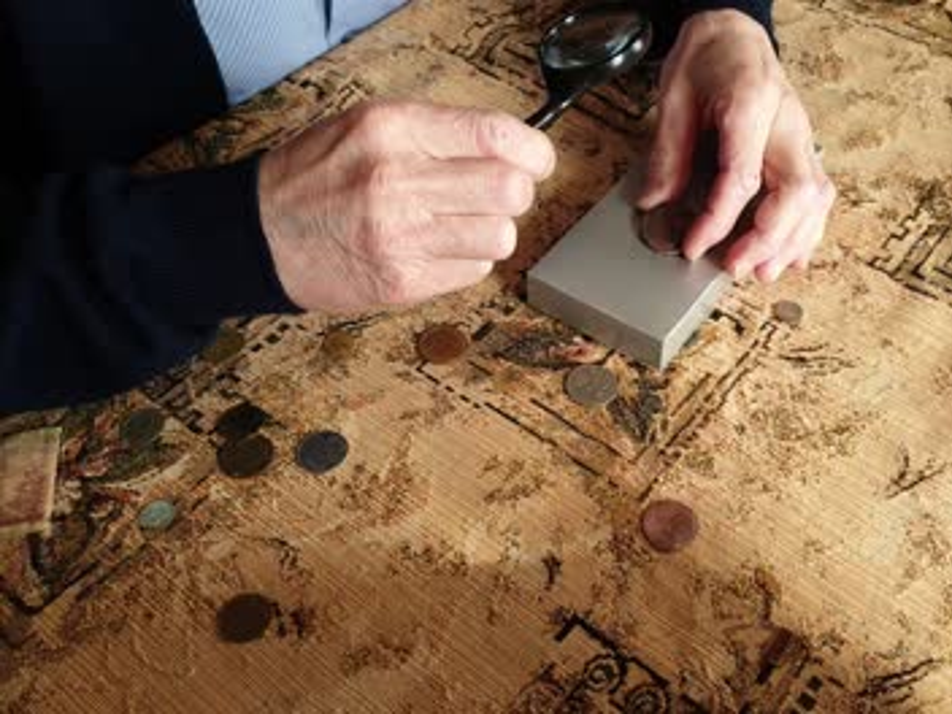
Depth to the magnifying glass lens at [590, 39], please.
0.633 meters
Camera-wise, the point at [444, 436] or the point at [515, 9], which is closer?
the point at [444, 436]
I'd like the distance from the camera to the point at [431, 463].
0.506 meters
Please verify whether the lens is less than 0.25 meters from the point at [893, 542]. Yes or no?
no
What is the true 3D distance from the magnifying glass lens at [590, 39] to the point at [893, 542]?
0.265 meters
